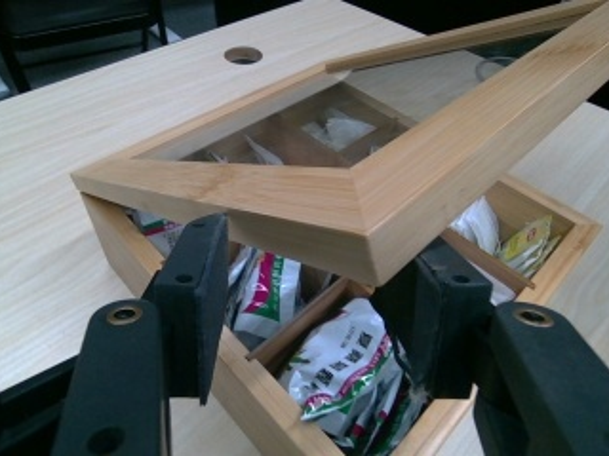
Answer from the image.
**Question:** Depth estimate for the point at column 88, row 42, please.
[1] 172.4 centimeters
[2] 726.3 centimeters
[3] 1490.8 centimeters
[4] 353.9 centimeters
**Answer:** [1]

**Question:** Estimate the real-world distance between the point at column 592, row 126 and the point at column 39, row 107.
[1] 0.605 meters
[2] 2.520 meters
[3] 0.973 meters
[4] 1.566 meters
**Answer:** [1]

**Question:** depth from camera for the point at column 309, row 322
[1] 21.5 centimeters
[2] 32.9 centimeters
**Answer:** [1]

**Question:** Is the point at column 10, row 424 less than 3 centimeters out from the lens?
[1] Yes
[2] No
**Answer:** [2]

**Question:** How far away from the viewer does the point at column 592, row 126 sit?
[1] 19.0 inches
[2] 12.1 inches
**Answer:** [1]

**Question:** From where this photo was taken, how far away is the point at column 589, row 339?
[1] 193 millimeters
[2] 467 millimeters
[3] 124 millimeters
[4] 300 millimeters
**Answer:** [4]

